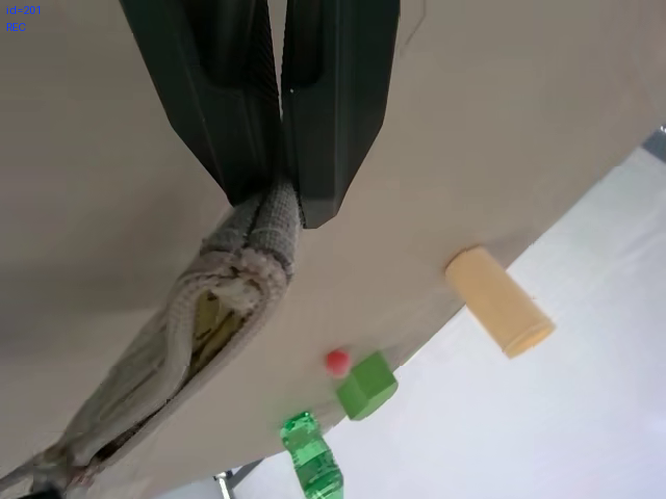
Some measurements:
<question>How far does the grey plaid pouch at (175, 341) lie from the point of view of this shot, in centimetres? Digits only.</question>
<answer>7.2</answer>
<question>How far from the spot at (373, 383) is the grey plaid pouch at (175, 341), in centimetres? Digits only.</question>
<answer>53.7</answer>
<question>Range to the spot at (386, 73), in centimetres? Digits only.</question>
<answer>6.1</answer>
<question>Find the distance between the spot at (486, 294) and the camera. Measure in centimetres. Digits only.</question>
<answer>44.7</answer>
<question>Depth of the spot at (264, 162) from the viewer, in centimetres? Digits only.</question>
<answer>6.9</answer>
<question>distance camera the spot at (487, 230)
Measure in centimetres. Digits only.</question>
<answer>45.7</answer>
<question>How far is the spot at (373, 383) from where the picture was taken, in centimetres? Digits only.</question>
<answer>57.3</answer>
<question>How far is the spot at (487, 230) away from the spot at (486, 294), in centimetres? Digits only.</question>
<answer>7.0</answer>
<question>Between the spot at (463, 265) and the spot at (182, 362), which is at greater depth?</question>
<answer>spot at (463, 265)</answer>
